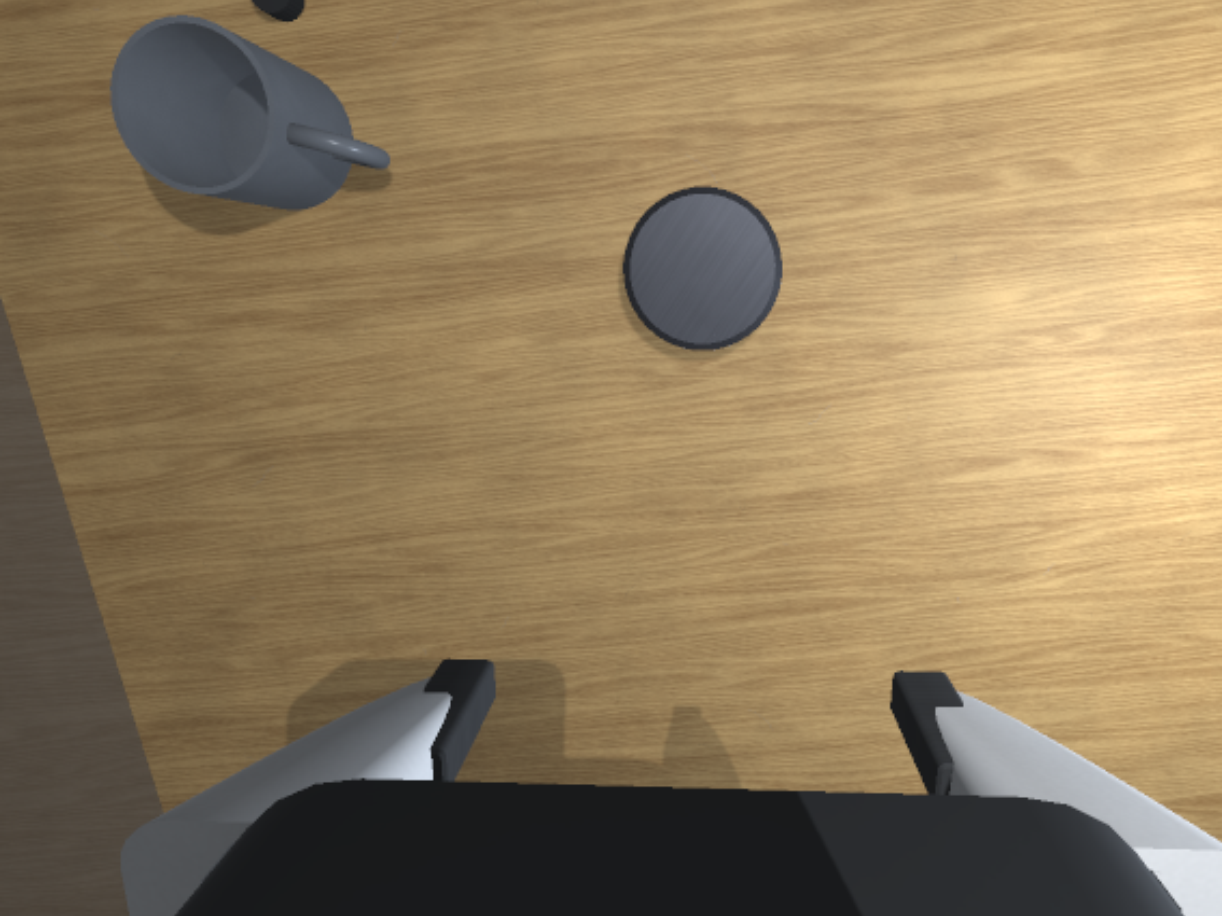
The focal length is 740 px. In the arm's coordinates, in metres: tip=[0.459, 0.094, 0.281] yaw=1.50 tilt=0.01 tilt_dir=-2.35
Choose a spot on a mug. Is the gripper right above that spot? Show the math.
Mug: pixel (223, 117)
Spot straight below the gripper: (703, 395)
Gap right in the image: about -0.268 m
Gap up in the image: about 0.149 m
Image right, in the arm's axes = (cos(yaw), sin(yaw)) = (cos(1.50), sin(1.50)) = (0.071, 0.997)
Image up, in the arm's axes = (-sin(yaw), cos(yaw)) = (-0.997, 0.071)
Move = gap right * image right + gap up * image up = -0.268 * (0.071, 0.997) + 0.149 * (-0.997, 0.071) = (-0.168, -0.257) m
New position = tip + move = (0.459, 0.094) + (-0.168, -0.257) = (0.291, -0.163) m
Distance to move = sqrt((-0.168)^2 + (-0.257)^2) = 0.307 m
Lined up (within 0.02 m)? 0.307 >= 0.02, so no
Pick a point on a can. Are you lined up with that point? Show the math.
Can: pixel (703, 268)
Spot straight below the gripper: (703, 395)
Gap right in the image: about -0.001 m
Gap up in the image: about 0.073 m
Image right, in the arm's axes = (cos(yaw), sin(yaw)) = (cos(1.50), sin(1.50)) = (0.071, 0.997)
Image up, in the arm's axes = (-sin(yaw), cos(yaw)) = (-0.997, 0.071)
Move = gap right * image right + gap up * image up = -0.001 * (0.071, 0.997) + 0.073 * (-0.997, 0.071) = (-0.073, 0.004) m
New position = tip + move = (0.459, 0.094) + (-0.073, 0.004) = (0.386, 0.098) m
Distance to move = sqrt((-0.073)^2 + 0.004^2) = 0.073 m
Lined up (within 0.02 m)? 0.073 >= 0.02, so no
